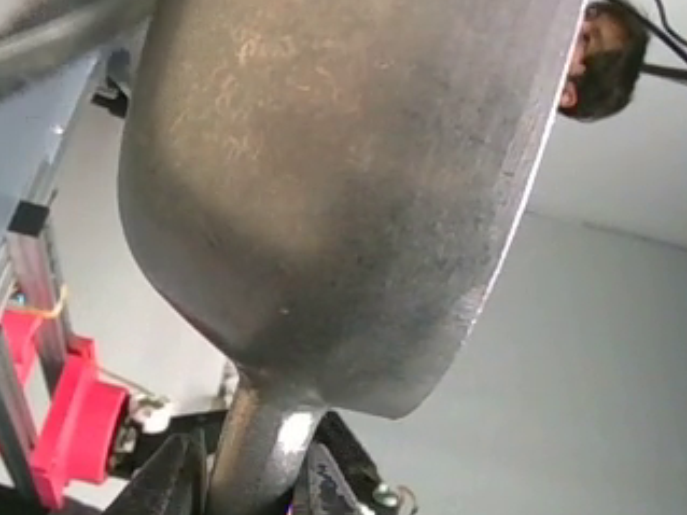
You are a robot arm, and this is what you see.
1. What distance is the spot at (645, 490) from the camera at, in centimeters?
326.6 centimeters
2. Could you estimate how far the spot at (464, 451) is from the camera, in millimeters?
3259 millimeters
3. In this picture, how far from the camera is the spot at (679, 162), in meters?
3.397 meters
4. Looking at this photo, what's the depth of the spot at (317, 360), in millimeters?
97 millimeters
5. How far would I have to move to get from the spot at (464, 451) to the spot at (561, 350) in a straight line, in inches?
22.2 inches
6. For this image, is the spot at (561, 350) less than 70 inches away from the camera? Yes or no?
no
